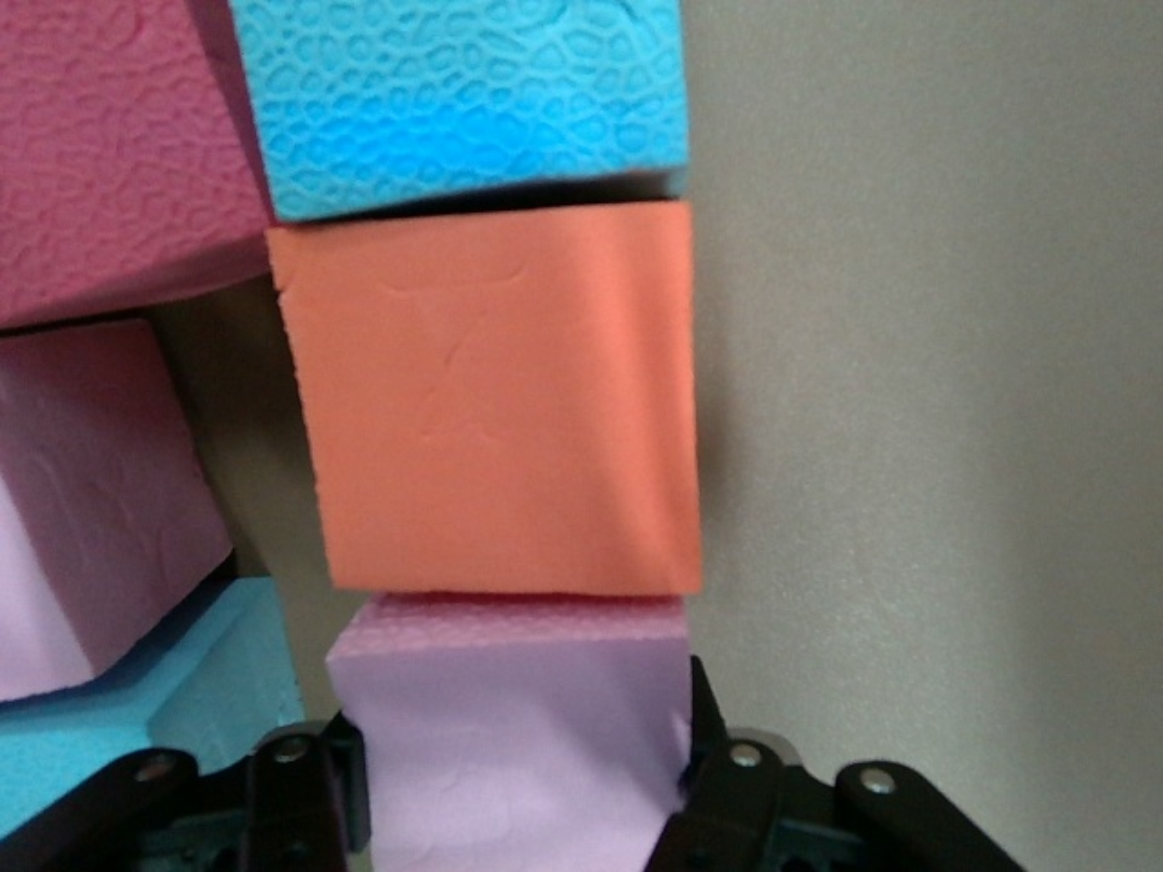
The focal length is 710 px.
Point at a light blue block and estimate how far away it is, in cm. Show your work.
Pixel: (464, 91)
Edge pixels: (253, 111), (685, 111)
Apparent size = 685 - 253 = 432 px
True size: about 5.9 cm
Depth = focal length * true size / apparent size = 710 * 5.9 / 432 = 9.7 cm
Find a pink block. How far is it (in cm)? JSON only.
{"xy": [509, 718], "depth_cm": 11.3}
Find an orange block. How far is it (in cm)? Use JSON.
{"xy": [491, 400], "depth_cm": 10.5}
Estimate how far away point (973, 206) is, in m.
0.144
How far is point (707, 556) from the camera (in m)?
0.171
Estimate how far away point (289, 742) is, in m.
0.116
